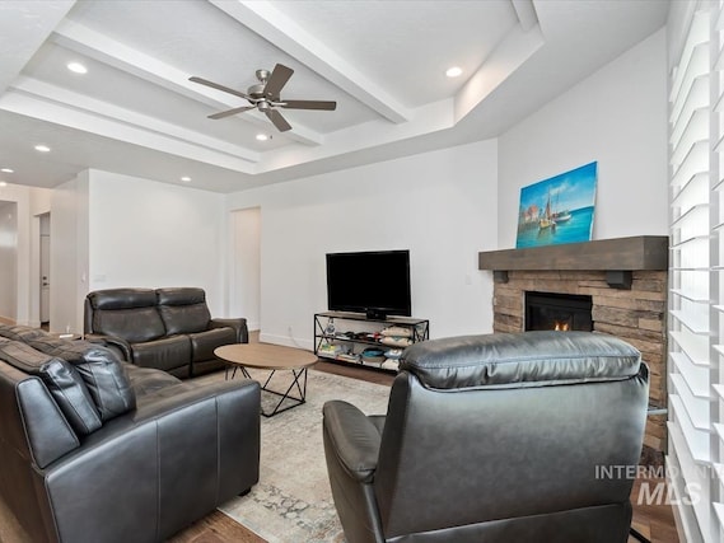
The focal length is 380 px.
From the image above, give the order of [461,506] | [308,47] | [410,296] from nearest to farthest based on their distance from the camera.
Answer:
[461,506] → [308,47] → [410,296]

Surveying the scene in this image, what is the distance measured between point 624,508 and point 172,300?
456 cm

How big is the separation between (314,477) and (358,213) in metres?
3.54

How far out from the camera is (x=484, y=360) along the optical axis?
3.32 feet

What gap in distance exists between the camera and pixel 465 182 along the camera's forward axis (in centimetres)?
427

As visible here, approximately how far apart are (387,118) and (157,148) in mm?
2679

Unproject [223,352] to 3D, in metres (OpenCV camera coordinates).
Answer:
(-1.23, 0.72, 3.27)

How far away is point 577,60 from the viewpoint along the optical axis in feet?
8.51

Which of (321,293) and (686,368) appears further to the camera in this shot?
(321,293)

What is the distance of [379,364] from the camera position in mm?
4456

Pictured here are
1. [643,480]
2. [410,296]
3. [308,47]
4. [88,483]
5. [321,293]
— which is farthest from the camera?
[321,293]

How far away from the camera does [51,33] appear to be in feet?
7.76

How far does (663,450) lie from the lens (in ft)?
7.13

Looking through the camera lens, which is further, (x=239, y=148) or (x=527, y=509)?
(x=239, y=148)

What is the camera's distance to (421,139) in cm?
405

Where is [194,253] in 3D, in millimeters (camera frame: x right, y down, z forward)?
(-2898, -308, 6346)

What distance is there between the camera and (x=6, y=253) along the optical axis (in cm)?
777

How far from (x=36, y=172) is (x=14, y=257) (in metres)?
3.62

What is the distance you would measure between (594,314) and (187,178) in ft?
18.1

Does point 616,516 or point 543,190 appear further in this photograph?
point 543,190

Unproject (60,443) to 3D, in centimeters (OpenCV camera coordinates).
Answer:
(-106, 60, 127)

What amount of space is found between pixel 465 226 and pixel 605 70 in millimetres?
1899

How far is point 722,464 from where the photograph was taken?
112cm
